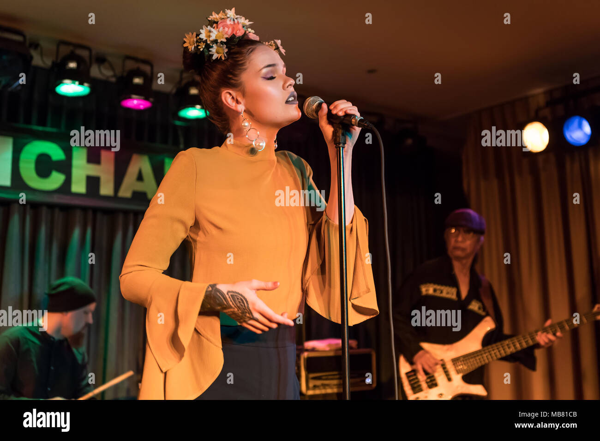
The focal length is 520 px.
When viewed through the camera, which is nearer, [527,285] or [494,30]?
[494,30]

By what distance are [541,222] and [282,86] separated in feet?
9.11

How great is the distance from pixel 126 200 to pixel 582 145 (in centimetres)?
298

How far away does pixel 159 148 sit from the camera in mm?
3445

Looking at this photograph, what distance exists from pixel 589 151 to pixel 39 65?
3.59 meters

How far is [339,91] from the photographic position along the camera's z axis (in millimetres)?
3350

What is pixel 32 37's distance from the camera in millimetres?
3041

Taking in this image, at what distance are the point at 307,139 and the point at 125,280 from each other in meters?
2.03

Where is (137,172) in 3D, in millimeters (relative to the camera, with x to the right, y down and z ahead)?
(-1052, -310, 3389)

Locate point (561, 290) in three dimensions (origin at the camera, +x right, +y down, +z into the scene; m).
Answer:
(1.77, 0.48, 3.53)

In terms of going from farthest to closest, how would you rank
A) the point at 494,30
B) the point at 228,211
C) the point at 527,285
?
1. the point at 527,285
2. the point at 494,30
3. the point at 228,211

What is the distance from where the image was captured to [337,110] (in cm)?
136

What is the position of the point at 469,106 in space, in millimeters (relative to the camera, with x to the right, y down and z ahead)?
(1209, -817, 3736)

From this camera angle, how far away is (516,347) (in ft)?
10.2

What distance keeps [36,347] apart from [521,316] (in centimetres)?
311

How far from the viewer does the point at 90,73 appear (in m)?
3.38

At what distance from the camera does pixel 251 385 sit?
142 centimetres

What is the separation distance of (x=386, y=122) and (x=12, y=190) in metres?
2.45

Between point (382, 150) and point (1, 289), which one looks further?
point (1, 289)

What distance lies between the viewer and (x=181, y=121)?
345cm

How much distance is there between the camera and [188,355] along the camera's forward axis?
4.55 feet

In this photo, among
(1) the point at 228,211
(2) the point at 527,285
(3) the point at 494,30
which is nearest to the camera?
(1) the point at 228,211

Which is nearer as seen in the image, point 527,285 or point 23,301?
point 23,301
